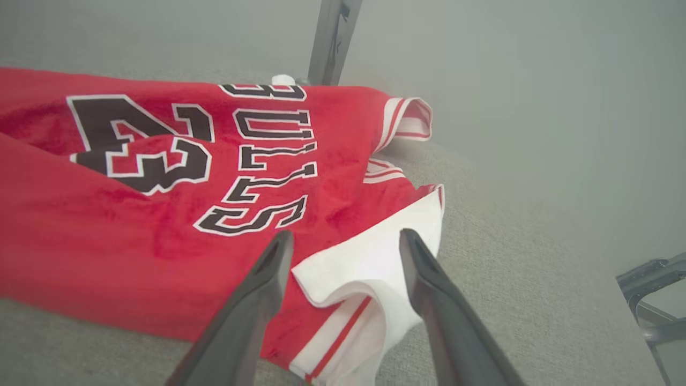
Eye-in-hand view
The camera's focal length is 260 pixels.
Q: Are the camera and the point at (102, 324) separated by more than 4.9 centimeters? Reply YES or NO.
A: YES
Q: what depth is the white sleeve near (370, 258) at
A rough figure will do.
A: 14 centimeters
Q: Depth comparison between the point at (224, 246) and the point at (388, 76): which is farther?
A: the point at (388, 76)
